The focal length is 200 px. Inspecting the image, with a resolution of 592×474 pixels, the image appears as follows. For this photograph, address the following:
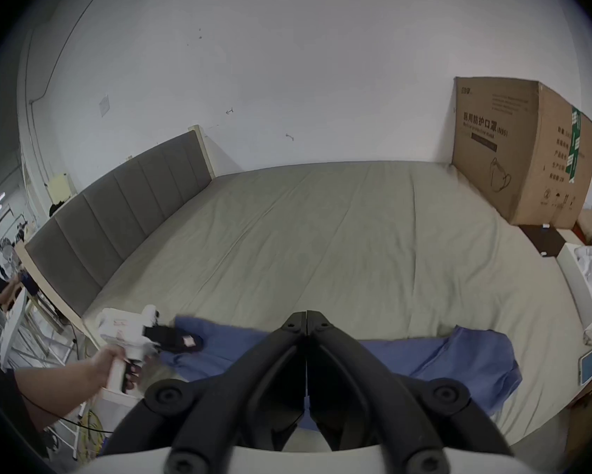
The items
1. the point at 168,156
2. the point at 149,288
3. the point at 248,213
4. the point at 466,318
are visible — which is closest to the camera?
the point at 466,318

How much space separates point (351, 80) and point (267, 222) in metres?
0.812

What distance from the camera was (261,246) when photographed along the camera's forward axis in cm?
56.1

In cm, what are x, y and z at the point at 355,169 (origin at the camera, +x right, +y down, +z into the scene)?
(28.7, -32.8, 90.2)

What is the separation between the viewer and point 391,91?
28.98 inches

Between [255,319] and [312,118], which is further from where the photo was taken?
[312,118]

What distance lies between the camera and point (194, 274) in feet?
1.699

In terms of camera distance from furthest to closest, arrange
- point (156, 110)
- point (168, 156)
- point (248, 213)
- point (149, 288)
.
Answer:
point (156, 110) > point (168, 156) > point (248, 213) > point (149, 288)

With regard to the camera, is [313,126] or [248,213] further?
[313,126]

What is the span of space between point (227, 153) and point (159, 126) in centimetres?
64.5

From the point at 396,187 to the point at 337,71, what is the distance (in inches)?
25.48

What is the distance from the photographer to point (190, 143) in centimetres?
102.0

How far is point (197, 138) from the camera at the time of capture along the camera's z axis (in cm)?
107.1

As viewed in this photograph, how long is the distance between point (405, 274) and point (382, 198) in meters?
0.347

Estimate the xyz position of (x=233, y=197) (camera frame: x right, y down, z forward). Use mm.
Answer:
(-295, -183, 891)

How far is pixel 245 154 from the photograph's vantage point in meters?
1.147

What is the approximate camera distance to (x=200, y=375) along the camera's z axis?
0.281 metres

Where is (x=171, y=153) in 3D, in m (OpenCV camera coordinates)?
(-0.681, -0.442, 0.886)

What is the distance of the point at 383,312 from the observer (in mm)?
336

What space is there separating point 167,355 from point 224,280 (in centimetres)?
23.3

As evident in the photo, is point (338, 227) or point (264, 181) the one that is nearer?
point (338, 227)

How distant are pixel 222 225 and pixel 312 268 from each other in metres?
0.404

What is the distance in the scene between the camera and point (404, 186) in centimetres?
70.0
